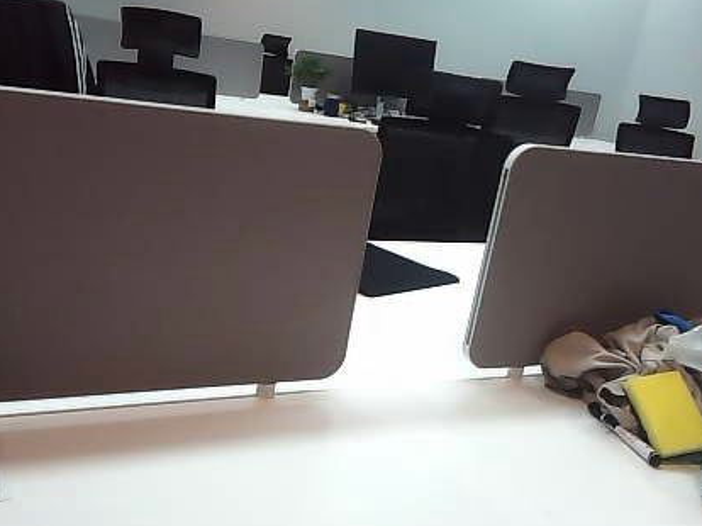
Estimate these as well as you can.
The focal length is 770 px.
### Identify the one closer to the camera: point x=133, y=19 or point x=16, y=274.
point x=16, y=274

### depth from camera for point x=326, y=396
In centimeters, please.
98.3cm

### If I'm looking through this camera, how far away is point x=83, y=209 in centimeters?
76.3cm

### does point x=540, y=326 exceed 200cm in distance from the camera
Yes or no?
no

### Is point x=222, y=151 further away from the camera than point x=658, y=63? Yes or no?
no

